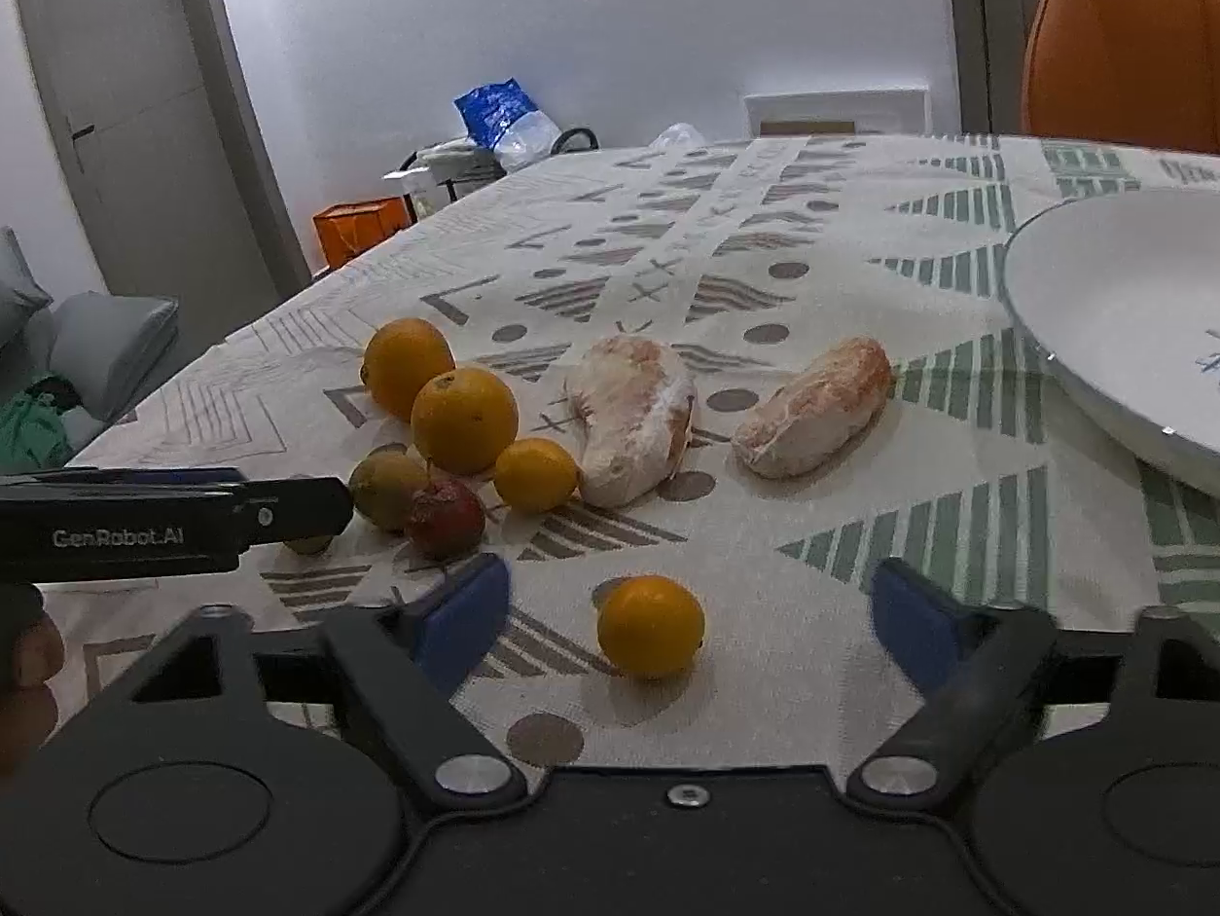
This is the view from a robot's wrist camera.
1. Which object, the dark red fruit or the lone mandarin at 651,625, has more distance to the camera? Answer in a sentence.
For the dark red fruit versus the lone mandarin at 651,625, the deeper object is the dark red fruit.
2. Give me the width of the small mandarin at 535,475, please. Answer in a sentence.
The small mandarin at 535,475 is approximately 27 mm in width.
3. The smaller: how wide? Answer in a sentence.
The span of the smaller from edge to edge is 28 mm.
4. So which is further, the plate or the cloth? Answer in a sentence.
Given the plate and the cloth, the farther one from the lens is the plate.
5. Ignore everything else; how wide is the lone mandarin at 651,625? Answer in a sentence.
The lone mandarin at 651,625 has a width of 26 mm.
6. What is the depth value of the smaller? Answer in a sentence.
From the viewpoint of this photo, the smaller is 217 mm away.
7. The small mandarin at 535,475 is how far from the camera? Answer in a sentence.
The camera is separated from the small mandarin at 535,475 by 219 mm.
